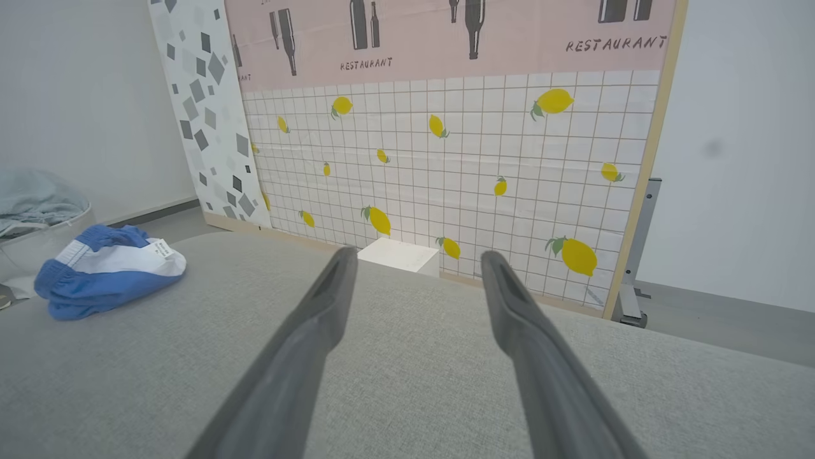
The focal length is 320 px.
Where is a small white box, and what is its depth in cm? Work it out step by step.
Pixel: (398, 255)
Edges: (366, 247), (439, 263)
Apparent span = √((439 - 366)² + (263 - 247)²) = 75 px
Real span ≈ 23.6 cm
Depth = focal length × real span / apparent span = 320 × 23.6 / 75 = 100.7 cm
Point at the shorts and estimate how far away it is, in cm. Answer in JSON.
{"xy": [105, 270], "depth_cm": 34.9}
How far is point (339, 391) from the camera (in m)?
0.24
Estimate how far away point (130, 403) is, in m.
0.23
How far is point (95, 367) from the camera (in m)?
0.27
